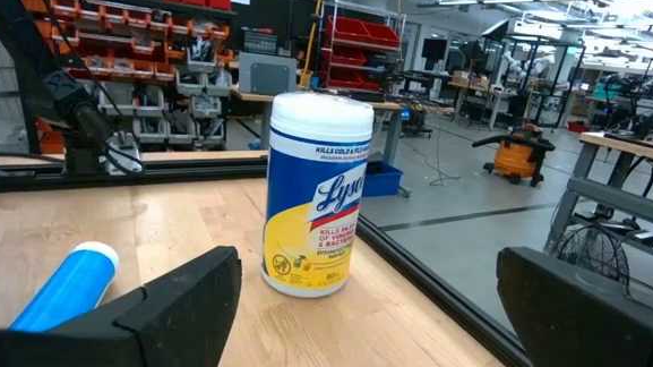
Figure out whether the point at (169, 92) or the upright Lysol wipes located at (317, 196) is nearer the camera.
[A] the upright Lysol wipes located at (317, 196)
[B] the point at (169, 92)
[A]
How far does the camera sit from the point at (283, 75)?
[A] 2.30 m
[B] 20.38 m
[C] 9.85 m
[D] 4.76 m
[A]
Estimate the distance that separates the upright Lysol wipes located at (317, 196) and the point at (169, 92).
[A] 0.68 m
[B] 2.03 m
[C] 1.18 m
[B]
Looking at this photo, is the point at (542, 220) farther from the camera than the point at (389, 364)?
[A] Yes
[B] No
[A]
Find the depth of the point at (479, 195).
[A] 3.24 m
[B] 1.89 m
[A]
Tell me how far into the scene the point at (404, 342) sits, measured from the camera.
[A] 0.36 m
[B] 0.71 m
[A]
